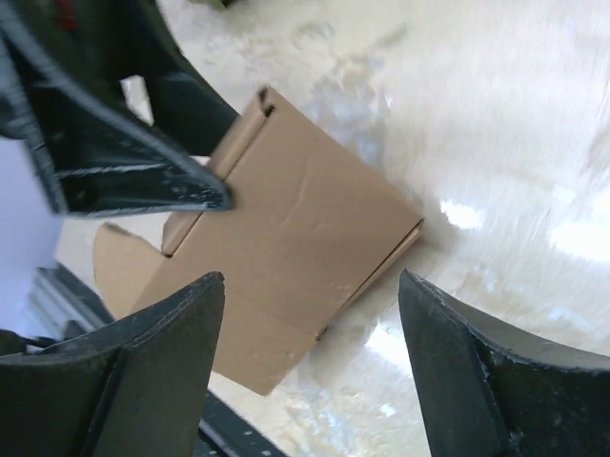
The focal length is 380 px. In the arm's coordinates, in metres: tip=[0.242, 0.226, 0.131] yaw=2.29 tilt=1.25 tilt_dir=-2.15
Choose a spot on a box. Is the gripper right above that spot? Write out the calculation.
Box: pixel (316, 226)
Spot straight below the gripper: (426, 301)
Offset right in the image ≈ -0.027 m
Offset up in the image ≈ 0.037 m
Image right, in the arm's axes = (cos(yaw), sin(yaw)) = (cos(2.29), sin(2.29)) = (-0.659, 0.752)
Image up, in the arm's axes = (-sin(yaw), cos(yaw)) = (-0.752, -0.659)
Move = offset right × image right + offset up × image up = -0.027 × (-0.659, 0.752) + 0.037 × (-0.752, -0.659) = (-0.010, -0.045) m
Target = tip + move = (0.242, 0.226) + (-0.010, -0.045) = (0.232, 0.181) m
Length of the move = √((-0.010)² + (-0.045)²) = 0.046 m
Lined up (within 0.02 m)? 0.046 ≥ 0.02, so no
